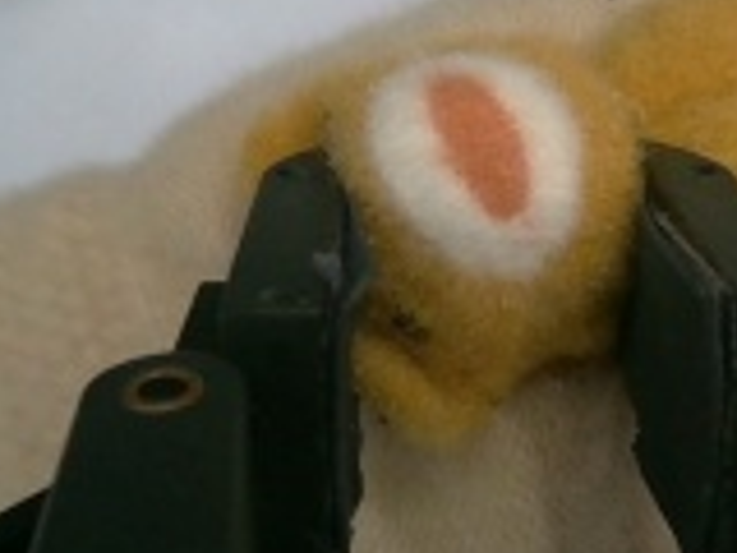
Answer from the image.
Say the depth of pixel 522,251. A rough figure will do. ~93 mm
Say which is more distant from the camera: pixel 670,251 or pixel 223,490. Pixel 670,251
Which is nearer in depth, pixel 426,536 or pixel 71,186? Pixel 426,536
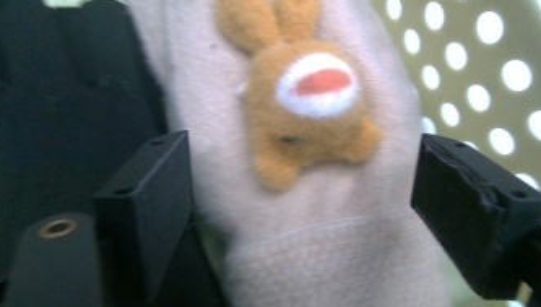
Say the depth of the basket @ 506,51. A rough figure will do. ~93 mm
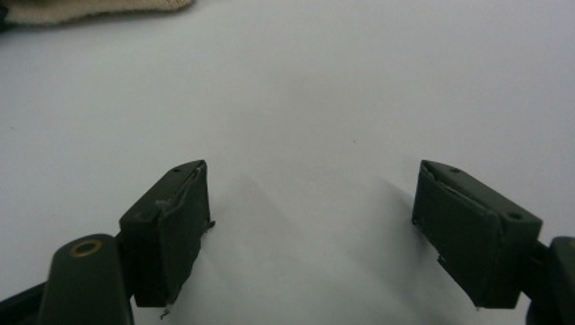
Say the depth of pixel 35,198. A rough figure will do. ~110 mm
